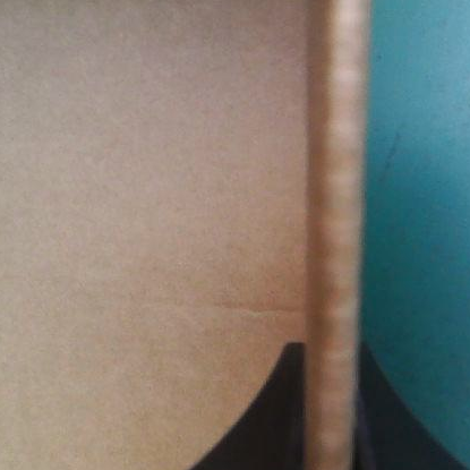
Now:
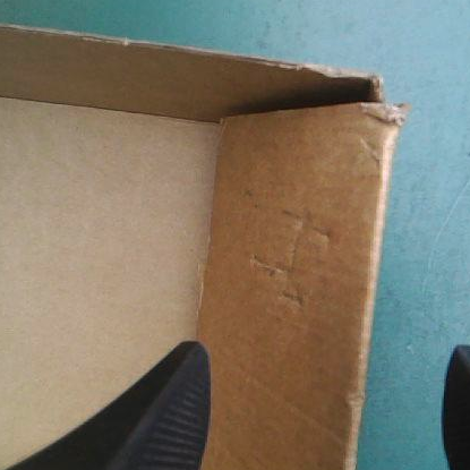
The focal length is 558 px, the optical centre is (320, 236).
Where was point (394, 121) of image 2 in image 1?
moved
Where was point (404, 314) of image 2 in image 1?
[463, 384]
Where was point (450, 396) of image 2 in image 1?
on the gripper
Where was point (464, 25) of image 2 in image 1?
out of view
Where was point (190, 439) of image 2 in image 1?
on the gripper
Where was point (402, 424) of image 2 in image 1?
out of view
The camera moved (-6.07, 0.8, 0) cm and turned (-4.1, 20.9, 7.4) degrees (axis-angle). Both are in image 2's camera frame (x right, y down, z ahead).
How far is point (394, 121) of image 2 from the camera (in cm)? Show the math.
In image 1: it moved, so can't triangulate
Estimated depth ≈ 14.2 cm
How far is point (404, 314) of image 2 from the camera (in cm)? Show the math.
In image 1: (463, 384)
Lens distortion: small
Without the rotation = (463, 384) rotated by (4.1, -20.9, -7.4) degrees = (271, 332)
Parallax in x = 271 − 404 = -133 px
Pixels from centre = 271 − 320 = -49 px
Depth = (focal length × move right − pixels from centre × move ahead) ÷ parallax = (558 × (-6.07) − (-49) × 0) ÷ (-133) = (-3387.06 − 0) ÷ (-133) = -3387.06 ÷ (-133) = 25.5 cm
